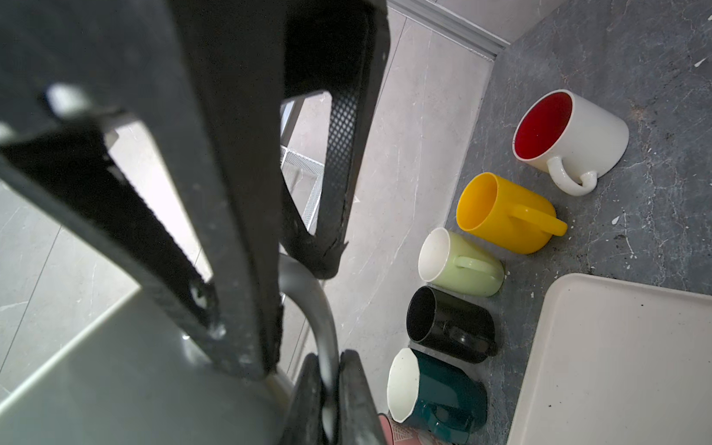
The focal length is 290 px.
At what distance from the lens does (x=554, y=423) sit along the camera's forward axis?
1.082 ft

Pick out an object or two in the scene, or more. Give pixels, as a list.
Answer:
- handle (317, 301)

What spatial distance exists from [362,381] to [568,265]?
0.381 metres

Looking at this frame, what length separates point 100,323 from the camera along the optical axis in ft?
0.213

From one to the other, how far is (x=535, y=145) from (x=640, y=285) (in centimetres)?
19.0

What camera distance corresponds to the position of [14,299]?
1.628 ft

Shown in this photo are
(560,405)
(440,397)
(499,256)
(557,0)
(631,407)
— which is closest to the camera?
(631,407)

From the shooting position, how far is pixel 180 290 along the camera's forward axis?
63 millimetres

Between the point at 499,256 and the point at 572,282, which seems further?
the point at 499,256

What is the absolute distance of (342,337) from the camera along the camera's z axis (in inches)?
25.77

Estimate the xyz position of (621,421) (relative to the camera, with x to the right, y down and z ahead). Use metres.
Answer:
(0.227, 0.160, 0.282)

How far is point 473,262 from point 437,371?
0.140m

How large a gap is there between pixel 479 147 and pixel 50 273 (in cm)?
88.2

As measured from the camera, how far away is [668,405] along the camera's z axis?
25.9 cm

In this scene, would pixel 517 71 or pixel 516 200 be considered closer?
pixel 516 200

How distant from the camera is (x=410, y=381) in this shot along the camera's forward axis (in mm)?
440

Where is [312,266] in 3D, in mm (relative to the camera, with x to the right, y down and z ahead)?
(-16, 15, 105)

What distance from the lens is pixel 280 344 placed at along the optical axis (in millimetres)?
70
